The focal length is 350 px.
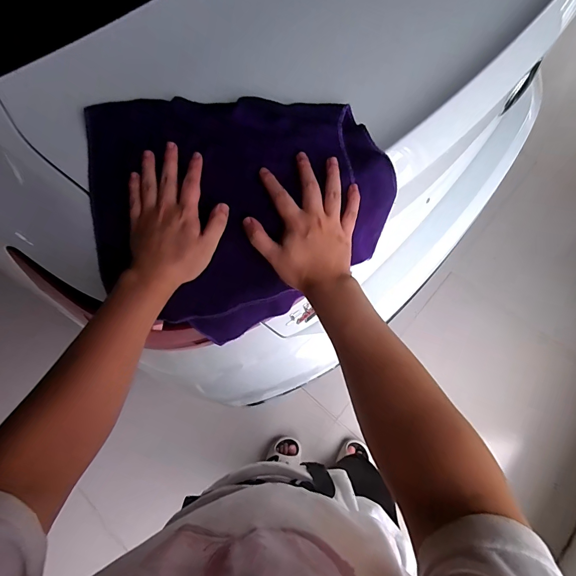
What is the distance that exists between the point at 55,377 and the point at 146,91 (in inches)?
17.31

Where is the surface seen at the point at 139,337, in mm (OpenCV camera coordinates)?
(-155, 52, 363)

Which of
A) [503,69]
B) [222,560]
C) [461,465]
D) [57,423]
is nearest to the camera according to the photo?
[461,465]

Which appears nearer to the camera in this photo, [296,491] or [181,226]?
[181,226]

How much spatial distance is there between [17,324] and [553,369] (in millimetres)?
1971

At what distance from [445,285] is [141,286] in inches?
62.12

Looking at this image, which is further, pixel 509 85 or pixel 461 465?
pixel 509 85

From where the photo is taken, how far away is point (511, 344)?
4.998ft

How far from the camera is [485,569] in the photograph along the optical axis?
19.6cm

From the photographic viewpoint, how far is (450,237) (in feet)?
2.863

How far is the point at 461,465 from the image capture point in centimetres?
24.4

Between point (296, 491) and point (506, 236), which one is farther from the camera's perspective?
point (506, 236)

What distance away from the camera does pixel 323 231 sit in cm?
39.4

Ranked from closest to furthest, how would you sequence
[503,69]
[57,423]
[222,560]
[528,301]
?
[222,560]
[57,423]
[503,69]
[528,301]

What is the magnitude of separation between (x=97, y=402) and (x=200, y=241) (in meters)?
0.192

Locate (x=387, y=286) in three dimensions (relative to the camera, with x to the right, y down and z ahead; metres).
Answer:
(0.238, -0.003, 0.836)

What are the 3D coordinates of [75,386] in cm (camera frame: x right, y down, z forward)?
(-20.2, 9.4, 33.2)

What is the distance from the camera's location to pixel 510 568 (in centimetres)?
19.7

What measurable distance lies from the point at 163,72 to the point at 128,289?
0.379 meters

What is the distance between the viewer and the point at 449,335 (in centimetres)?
164.8

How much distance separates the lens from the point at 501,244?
5.422 ft

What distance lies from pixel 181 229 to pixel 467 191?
0.785 meters

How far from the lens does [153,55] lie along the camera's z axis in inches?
20.31
